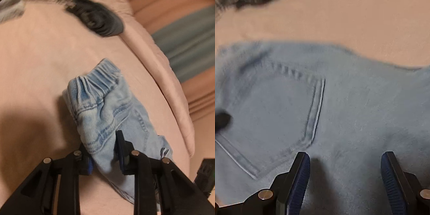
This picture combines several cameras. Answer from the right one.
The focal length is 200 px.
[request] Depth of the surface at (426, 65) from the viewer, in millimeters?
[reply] ~151 mm
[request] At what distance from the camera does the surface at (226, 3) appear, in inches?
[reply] ~19.6 in
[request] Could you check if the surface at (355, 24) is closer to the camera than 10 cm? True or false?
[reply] false
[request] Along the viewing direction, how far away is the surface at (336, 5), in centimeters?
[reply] ~25.7 cm
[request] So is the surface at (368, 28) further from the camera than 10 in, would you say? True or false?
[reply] false
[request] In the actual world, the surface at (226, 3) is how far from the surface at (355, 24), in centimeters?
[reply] ~48.4 cm
